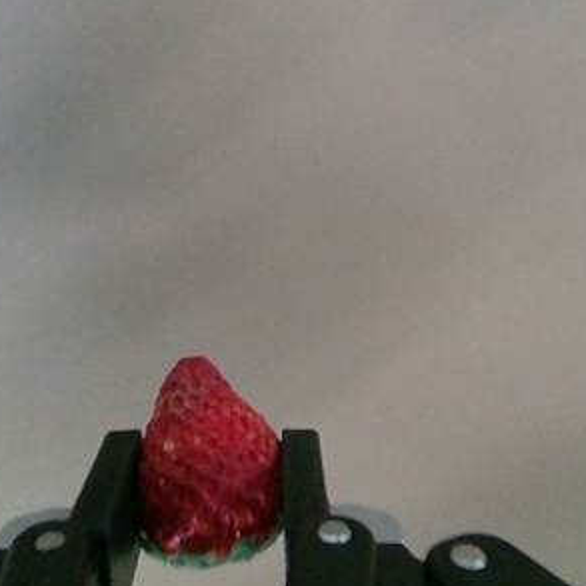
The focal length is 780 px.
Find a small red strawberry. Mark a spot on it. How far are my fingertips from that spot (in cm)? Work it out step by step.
Where the fingertips would meet: pixel (212, 466), depth ≈ 16.4 cm
Small red strawberry: pixel (211, 453), depth ≈ 14.0 cm
Ahead = object depth − fingertip depth = 14.0 − 16.4 = -2.4 cm
Right of the fingertips ≈ 0.1 cm
Down from the fingertips ≈ -1.1 cm
Total distance = √(ahead² + right² + down²) = √((-2.4)² + 0.1² + (-1.1)²) = 2.6 cm
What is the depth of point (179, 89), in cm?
27.9
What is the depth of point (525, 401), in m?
0.382
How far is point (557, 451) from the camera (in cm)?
40.5
